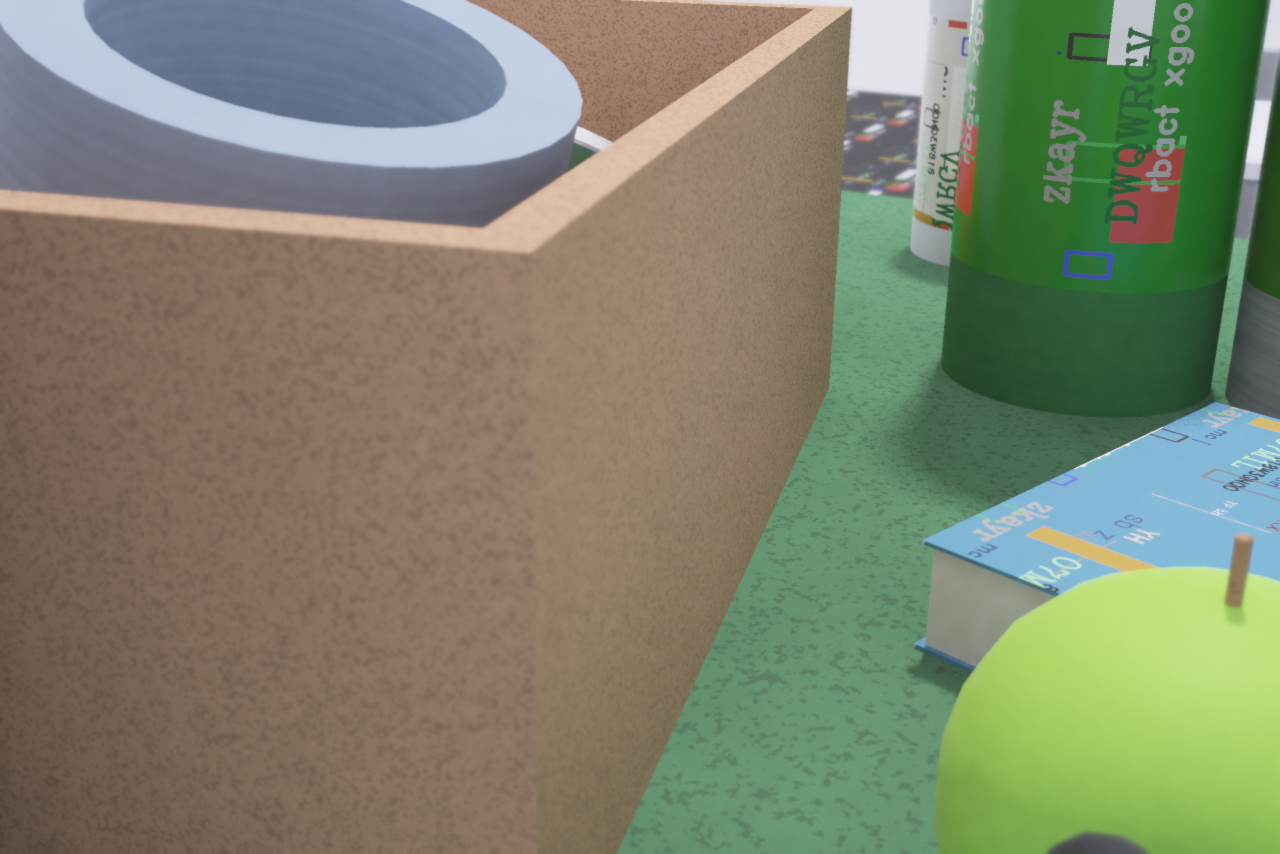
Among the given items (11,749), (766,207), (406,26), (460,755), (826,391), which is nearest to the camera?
(460,755)

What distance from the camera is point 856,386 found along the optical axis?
20.04 inches

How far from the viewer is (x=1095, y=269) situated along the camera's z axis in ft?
1.540

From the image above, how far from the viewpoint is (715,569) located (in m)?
0.341

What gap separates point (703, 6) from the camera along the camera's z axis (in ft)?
1.528

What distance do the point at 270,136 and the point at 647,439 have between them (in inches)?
3.10

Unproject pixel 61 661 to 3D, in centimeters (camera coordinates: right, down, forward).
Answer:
(-8.7, 3.5, 23.6)

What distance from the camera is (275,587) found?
0.724 ft

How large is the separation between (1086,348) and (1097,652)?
0.281 metres

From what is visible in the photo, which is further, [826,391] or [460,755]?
[826,391]

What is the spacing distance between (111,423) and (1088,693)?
0.139 meters

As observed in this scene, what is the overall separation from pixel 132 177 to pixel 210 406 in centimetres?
5.5

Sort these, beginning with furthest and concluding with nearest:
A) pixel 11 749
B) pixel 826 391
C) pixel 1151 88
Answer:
1. pixel 826 391
2. pixel 1151 88
3. pixel 11 749

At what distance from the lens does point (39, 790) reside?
0.807 ft

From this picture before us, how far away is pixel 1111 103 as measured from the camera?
0.452 m

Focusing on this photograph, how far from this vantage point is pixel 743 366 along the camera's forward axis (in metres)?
0.348

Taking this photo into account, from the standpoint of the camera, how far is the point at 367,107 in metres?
0.331

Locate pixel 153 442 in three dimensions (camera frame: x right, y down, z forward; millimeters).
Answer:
(-68, 2, 218)

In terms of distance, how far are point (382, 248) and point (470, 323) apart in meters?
0.015

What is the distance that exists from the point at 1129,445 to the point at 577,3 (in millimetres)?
212

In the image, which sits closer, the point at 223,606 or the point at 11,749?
the point at 223,606

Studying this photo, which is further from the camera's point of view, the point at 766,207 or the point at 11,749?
the point at 766,207

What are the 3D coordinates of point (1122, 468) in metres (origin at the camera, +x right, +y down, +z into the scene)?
(0.116, 0.010, 0.377)
